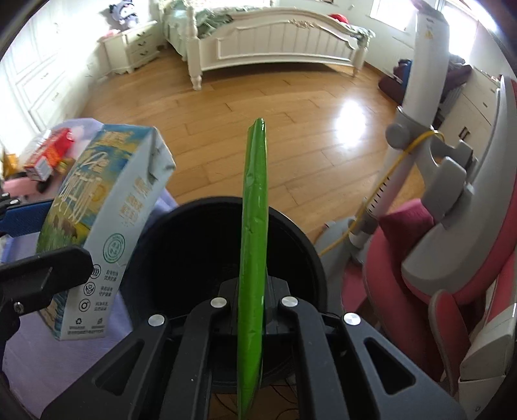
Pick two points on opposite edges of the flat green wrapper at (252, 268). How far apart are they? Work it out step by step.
Physical size ≈ 1.1 cm
Endpoints: (239, 268), (267, 269)
Size in the image = √((267 − 239)² + (269 − 268)²) = 28 px
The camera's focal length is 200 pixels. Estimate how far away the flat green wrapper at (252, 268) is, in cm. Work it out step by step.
Depth = focal length × physical size / size in the image = 200 × 1.1 / 28 = 7.9 cm
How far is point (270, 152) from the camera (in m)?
0.94
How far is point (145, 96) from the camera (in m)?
1.22
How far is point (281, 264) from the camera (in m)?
0.30
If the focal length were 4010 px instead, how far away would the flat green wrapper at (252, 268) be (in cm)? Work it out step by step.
Depth = focal length × physical size / size in the image = 4010 × 1.1 / 28 = 157.5 cm
